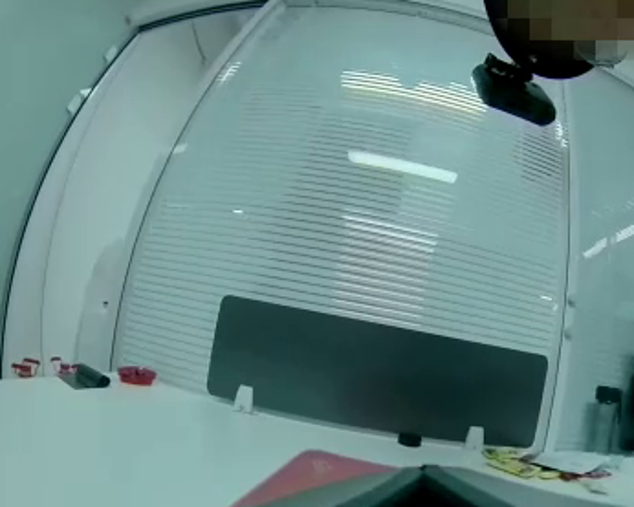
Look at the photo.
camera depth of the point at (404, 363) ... 53.5 cm
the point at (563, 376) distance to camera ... 44.5 cm
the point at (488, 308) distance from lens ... 56.6 cm
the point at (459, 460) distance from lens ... 37.6 cm
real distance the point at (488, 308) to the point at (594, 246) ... 41.9 cm
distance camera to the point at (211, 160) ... 88.0 cm
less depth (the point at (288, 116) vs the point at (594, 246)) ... The point at (594, 246)
